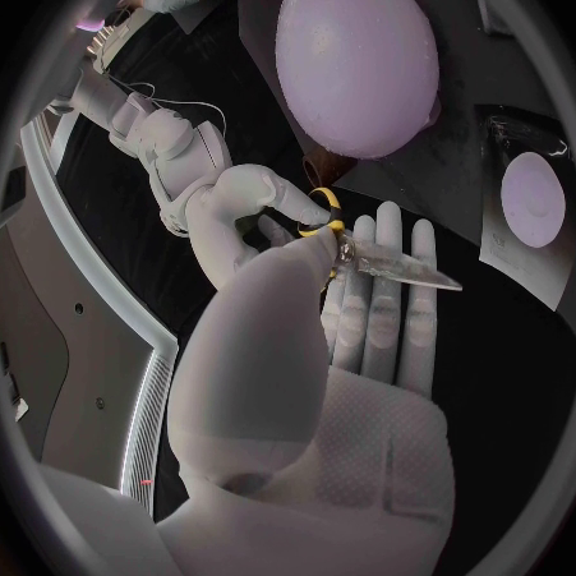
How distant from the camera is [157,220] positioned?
1009 millimetres

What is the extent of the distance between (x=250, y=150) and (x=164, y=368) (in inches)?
61.14

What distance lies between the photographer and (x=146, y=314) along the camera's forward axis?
125.2 centimetres

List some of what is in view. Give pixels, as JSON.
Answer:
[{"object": "pivot", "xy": [345, 252]}, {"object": "blades", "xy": [402, 270]}]

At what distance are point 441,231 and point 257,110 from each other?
1193mm

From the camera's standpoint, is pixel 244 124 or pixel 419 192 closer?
pixel 419 192

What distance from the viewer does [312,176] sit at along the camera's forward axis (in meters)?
0.360

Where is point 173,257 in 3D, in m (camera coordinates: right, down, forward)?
(-0.891, -0.183, 1.161)

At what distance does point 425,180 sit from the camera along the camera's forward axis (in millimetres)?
159

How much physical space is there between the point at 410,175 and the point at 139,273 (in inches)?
65.91

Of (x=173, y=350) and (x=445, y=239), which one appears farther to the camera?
(x=173, y=350)

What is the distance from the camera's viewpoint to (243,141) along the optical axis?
954 millimetres

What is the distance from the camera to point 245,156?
3.294 feet

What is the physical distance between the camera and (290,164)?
1.100 meters

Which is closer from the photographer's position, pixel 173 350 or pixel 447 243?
pixel 447 243

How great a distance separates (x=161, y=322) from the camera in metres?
1.350

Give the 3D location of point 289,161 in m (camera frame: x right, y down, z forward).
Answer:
(0.004, -0.714, 1.089)

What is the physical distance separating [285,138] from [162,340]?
1689 mm
